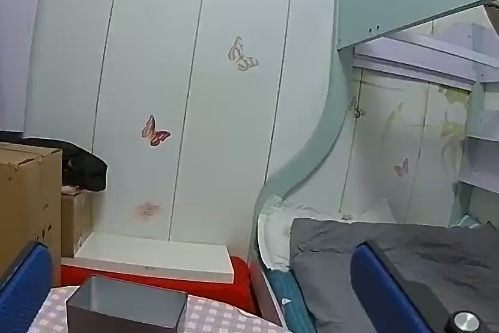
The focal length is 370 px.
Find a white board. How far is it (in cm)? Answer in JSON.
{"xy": [230, 118], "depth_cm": 161.9}
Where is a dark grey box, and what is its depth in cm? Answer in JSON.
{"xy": [116, 318], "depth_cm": 39.2}
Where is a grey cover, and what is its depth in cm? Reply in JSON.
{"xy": [470, 270], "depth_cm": 107.6}
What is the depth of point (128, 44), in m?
1.58
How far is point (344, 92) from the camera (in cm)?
158.8
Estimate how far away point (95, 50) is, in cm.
157.4
